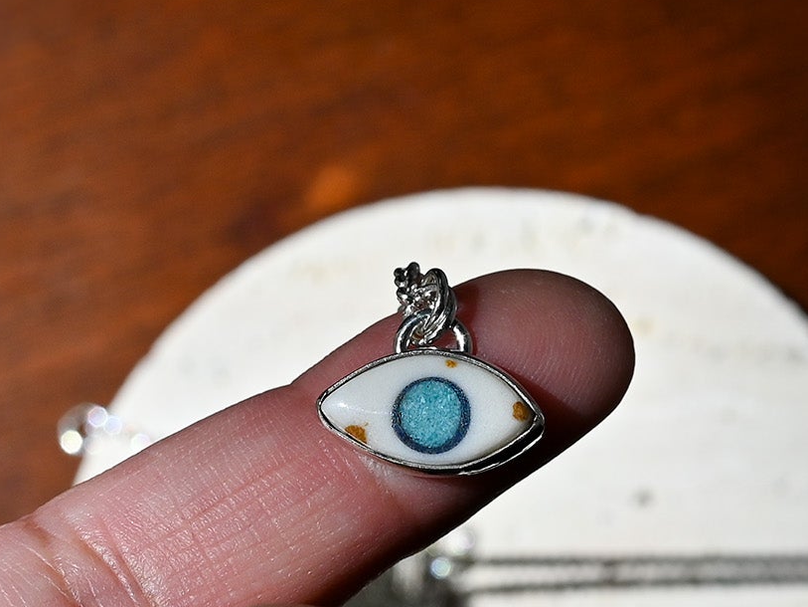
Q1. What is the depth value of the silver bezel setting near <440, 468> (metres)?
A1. Roughly 0.198 metres from the viewpoint.

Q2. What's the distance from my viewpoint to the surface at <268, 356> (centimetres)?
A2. I'd estimate 24.6 centimetres.

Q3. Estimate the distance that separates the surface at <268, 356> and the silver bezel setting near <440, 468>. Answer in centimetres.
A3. I'd say 5.2 centimetres.

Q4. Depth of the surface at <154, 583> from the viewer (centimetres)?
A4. Looks like 20.7 centimetres.

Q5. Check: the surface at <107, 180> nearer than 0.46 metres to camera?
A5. Yes

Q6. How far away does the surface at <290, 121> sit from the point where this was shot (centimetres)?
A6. The camera is 27.5 centimetres from the surface at <290, 121>.

